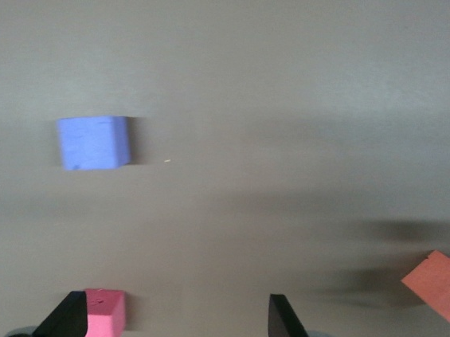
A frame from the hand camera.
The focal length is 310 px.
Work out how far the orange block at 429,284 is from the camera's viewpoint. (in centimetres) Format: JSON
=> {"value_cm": 39.5}
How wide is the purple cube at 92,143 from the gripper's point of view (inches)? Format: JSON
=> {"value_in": 3.2}
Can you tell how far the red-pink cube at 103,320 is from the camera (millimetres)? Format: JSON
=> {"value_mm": 404}
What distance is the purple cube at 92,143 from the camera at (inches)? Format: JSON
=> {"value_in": 13.7}
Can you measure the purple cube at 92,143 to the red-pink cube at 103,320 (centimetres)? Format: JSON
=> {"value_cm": 23.1}
